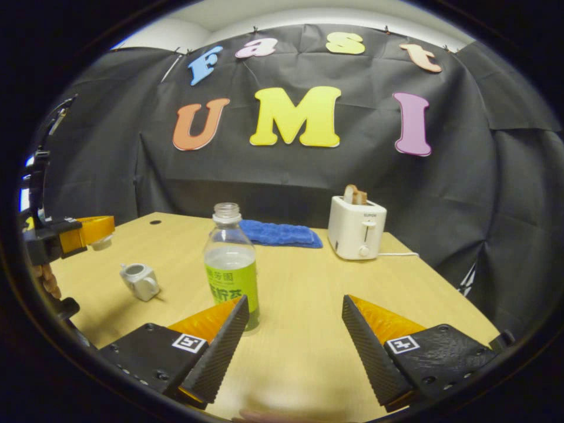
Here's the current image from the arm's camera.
Q1. Would you say the spot at column 224, row 162 or the spot at column 358, row 292 is farther from the camera?
A1. The spot at column 224, row 162.

Q2. How far away does the spot at column 169, row 288 sit from the point where this was shot? Say it as you would aloud.
A2. Thirty-one centimetres.

Q3. In three-dimensional space, how far apart are the spot at column 169, row 288 and the spot at column 405, row 282? Say it as you would aloud.
A3. Fifty-two centimetres.

